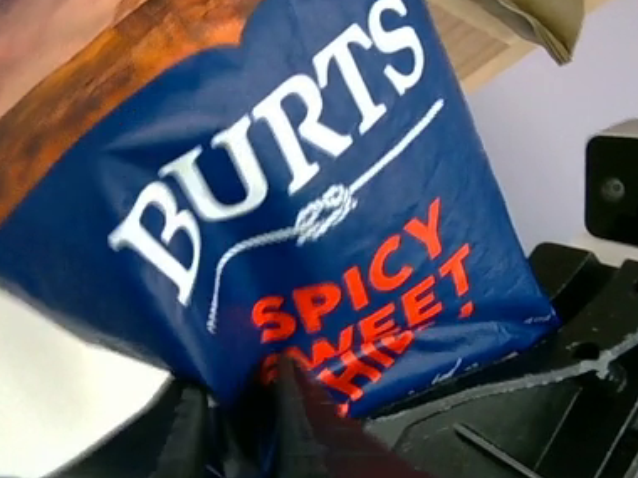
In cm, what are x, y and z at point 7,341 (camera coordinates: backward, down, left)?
(-36.5, 6.0, 18.3)

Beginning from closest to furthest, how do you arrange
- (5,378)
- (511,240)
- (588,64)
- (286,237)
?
(286,237) → (511,240) → (5,378) → (588,64)

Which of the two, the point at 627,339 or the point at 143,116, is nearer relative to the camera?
the point at 143,116

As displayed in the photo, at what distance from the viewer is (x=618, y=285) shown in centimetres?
21.0

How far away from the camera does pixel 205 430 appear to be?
0.122 m

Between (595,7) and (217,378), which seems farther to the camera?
(595,7)

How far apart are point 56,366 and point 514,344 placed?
28.7cm

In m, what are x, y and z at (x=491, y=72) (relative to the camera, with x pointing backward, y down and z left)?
(-0.431, -0.103, -0.107)

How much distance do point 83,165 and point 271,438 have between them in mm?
67

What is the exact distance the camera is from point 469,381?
0.578ft

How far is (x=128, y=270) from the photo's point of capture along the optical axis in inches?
4.22

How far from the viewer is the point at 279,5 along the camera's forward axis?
115mm

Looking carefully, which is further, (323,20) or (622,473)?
(622,473)

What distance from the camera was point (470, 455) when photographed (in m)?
0.177

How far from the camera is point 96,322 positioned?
0.112 m

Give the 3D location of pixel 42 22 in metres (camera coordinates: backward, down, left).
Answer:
(-0.099, -0.033, 0.042)

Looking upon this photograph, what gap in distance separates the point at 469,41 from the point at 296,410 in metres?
0.372

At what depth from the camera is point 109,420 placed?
0.384 metres

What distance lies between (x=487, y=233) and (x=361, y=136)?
0.050m

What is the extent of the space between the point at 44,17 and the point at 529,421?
16.2 centimetres

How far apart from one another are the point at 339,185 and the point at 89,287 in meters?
0.052

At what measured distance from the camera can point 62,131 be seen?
101 millimetres

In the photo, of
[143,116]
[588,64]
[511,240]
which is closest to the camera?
[143,116]
